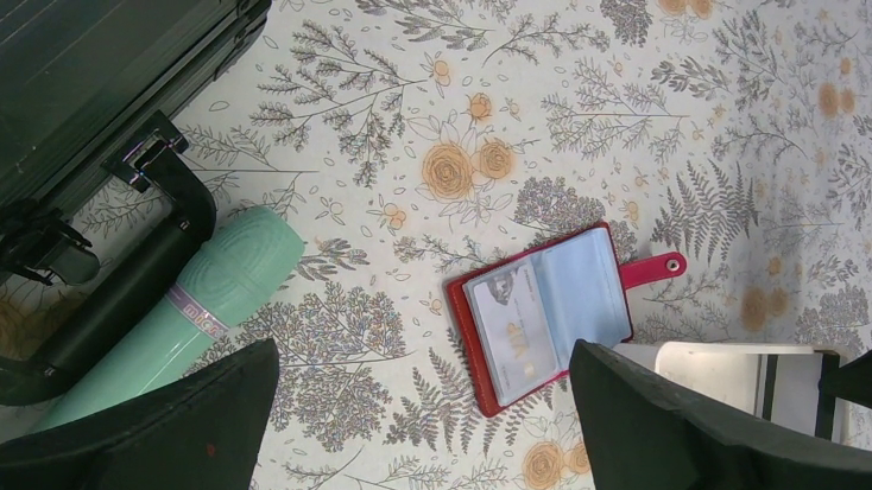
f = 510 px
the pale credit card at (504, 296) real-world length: 9 cm
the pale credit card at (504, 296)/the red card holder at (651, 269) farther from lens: The red card holder
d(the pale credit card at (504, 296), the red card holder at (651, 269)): 15 cm
